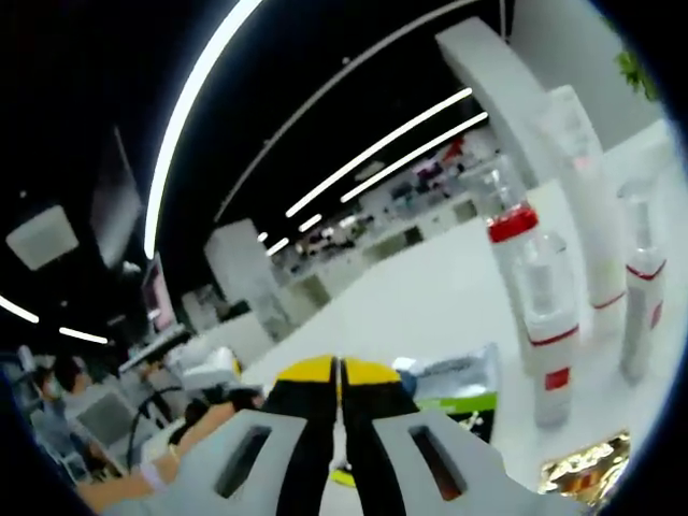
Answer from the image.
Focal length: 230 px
Does the gap between the lens and the point at [509, 307] exceed 0.09 meters? Yes or no? Answer: yes
Which one's nearer, the point at [366, 328] or the point at [359, 368]? Tell me briefly. Answer: Looks like the point at [359, 368].
How far into the scene is the point at [184, 143], counting from the camera? Tell me briefly. Answer: Estimated at 2.129 meters.
